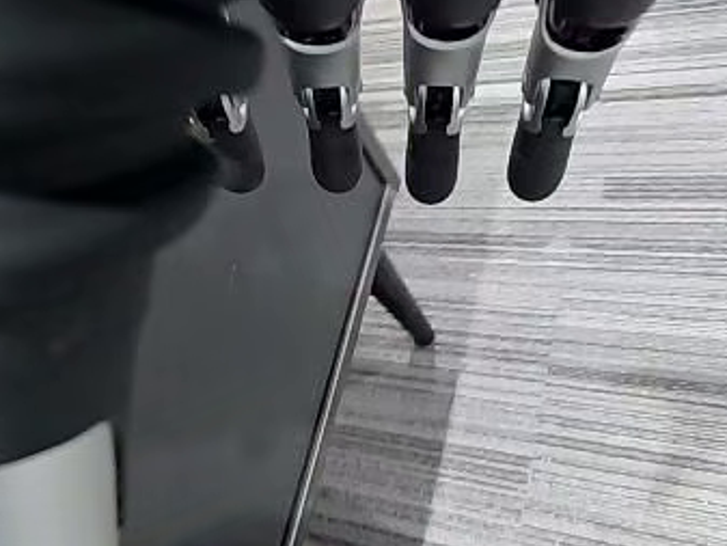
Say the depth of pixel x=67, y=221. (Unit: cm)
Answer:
6.5 cm
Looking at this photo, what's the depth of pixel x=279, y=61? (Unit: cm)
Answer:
42.0 cm
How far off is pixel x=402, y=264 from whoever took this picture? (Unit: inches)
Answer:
29.7 in
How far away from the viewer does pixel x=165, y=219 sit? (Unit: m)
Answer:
0.075 m
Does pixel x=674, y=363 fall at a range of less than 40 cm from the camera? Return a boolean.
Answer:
false
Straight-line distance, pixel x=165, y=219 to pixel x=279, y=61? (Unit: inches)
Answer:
14.4 in
